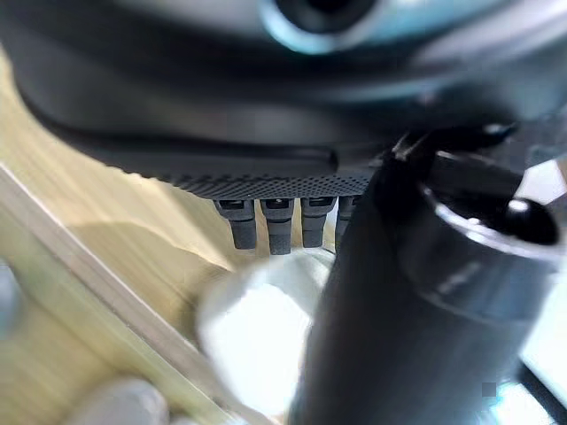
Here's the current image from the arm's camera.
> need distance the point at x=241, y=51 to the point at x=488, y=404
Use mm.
That's roughly 88 millimeters.
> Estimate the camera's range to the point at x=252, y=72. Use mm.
47 millimeters from the camera.
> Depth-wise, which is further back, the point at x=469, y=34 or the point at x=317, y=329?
The point at x=317, y=329 lies farther out.
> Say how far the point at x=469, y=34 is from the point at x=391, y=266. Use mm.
Around 42 millimeters, point to point.
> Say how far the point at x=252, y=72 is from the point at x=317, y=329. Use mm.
~63 millimeters
